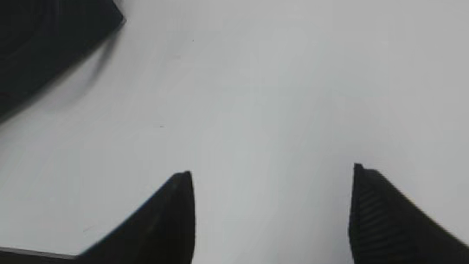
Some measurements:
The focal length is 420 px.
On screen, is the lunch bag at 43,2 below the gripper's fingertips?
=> No.
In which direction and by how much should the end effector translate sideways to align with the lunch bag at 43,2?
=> Left by 0.214 meters.
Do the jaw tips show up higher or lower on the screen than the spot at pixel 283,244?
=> Higher.
